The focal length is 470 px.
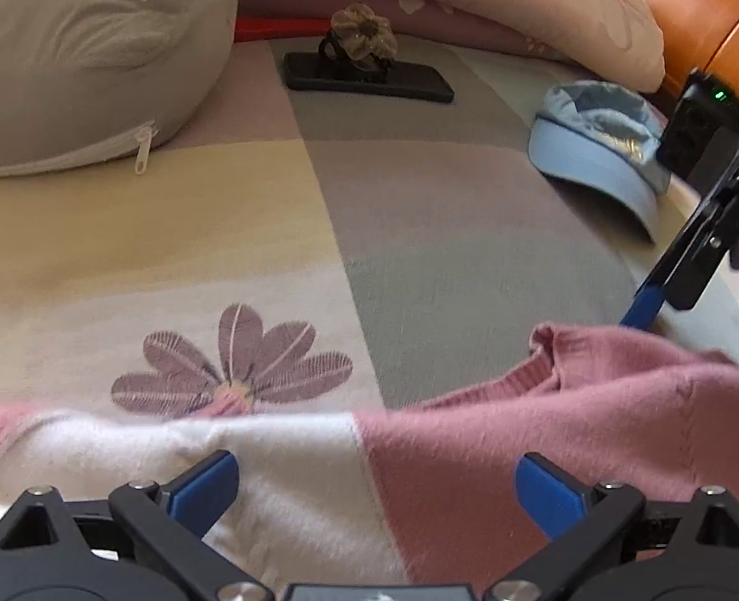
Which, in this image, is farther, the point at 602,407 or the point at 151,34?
the point at 151,34

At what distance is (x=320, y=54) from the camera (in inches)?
15.91

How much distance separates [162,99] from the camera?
0.270m

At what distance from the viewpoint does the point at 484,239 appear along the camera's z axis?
302 millimetres

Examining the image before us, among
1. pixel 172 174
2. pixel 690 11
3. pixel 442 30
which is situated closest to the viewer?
pixel 172 174

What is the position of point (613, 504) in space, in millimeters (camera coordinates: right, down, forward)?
(50, 41, 79)

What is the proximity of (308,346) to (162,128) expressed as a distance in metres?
0.190

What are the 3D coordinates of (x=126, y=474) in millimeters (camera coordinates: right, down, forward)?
(-81, 55, 132)

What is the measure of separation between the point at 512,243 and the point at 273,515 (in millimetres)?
238

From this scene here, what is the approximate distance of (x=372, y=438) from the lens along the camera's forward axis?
0.529 feet

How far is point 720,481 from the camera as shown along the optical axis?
0.679 ft

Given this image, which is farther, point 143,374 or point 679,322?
point 679,322

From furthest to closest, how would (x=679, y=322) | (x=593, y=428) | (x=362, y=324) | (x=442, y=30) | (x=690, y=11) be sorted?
(x=690, y=11) > (x=442, y=30) > (x=679, y=322) > (x=362, y=324) > (x=593, y=428)

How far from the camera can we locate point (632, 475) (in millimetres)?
180

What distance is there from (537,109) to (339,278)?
0.379m

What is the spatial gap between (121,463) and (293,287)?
127 millimetres

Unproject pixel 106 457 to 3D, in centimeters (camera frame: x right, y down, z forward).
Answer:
(-8.9, 5.1, 13.3)

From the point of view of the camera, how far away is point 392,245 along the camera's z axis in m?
0.273

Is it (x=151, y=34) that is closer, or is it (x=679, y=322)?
(x=151, y=34)

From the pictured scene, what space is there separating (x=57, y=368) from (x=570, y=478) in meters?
0.205

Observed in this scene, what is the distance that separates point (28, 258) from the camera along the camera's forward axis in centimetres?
21.0

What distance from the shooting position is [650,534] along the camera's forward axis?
0.253 feet

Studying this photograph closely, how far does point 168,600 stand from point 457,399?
176 mm
